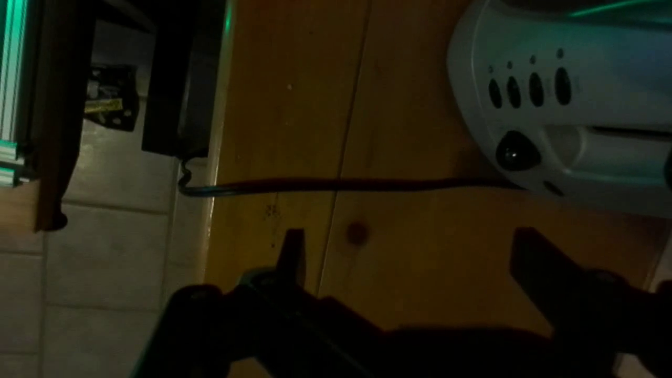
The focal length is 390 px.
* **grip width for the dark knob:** 23 millimetres
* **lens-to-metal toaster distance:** 164 millimetres
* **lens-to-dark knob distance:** 215 millimetres
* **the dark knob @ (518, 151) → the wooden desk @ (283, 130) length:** 142 millimetres
